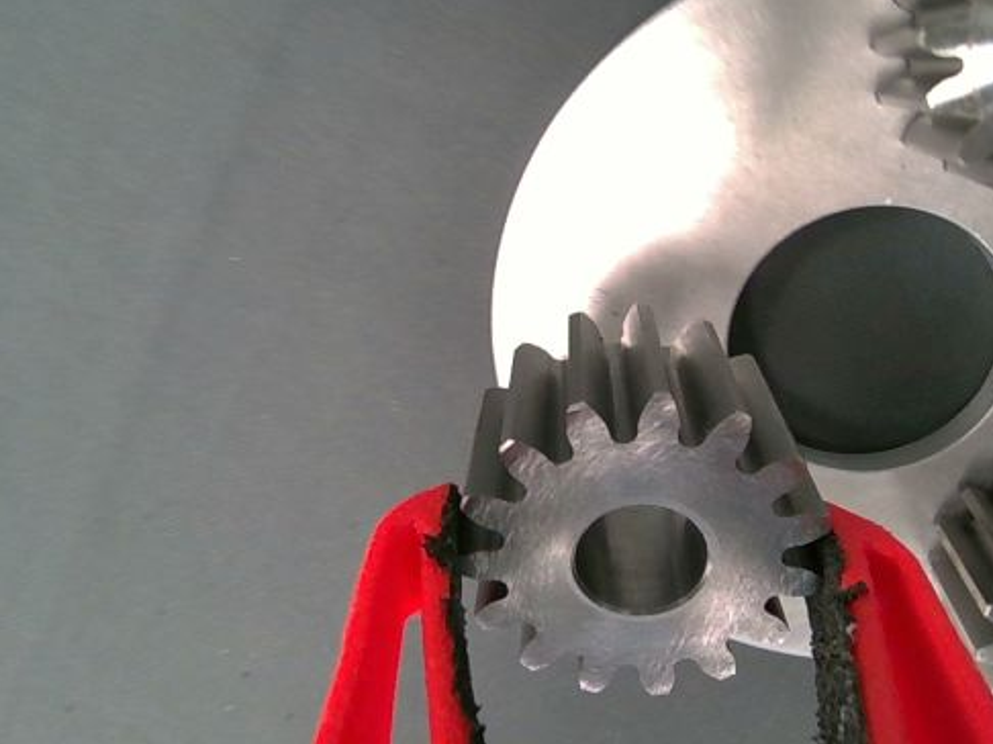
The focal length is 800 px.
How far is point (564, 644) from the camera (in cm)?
9.5
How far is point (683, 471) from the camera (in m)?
0.084
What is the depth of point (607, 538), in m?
0.096
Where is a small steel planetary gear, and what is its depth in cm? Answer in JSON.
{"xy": [642, 489], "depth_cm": 8.5}
